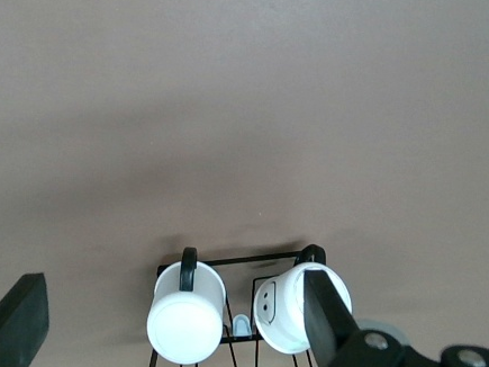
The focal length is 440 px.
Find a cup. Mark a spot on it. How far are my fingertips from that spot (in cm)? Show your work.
Where the fingertips would meet: pixel (176, 278), depth ~ 16.4 cm
Cup: pixel (188, 303), depth ~ 48.8 cm
Forward = object depth - fingertip depth = 48.8 - 16.4 = 32.4 cm
Right of the fingertips ~ -0.8 cm
Down from the fingertips ~ 14.7 cm
Total distance = sqrt(forward**2 + right**2 + down**2) = sqrt(32.4**2 + (-0.8)**2 + 14.7**2) = 35.6 cm
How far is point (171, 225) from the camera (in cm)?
63.0
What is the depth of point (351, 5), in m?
0.565
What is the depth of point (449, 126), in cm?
59.2
